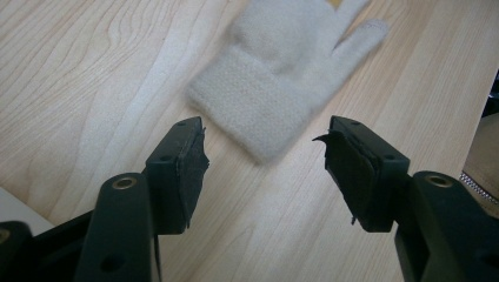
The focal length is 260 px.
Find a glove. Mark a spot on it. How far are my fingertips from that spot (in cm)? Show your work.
Where the fingertips would meet: at (260, 130), depth ~ 10.8 cm
Glove: at (283, 71), depth ~ 17.7 cm
Forward = object depth - fingertip depth = 17.7 - 10.8 = 6.9 cm
Right of the fingertips ~ 1.8 cm
Down from the fingertips ~ -4.4 cm
Total distance = sqrt(forward**2 + right**2 + down**2) = sqrt(6.9**2 + 1.8**2 + (-4.4)**2) = 8.4 cm
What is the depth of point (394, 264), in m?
0.179
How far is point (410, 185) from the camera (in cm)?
7.3
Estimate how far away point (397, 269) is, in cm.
17.9
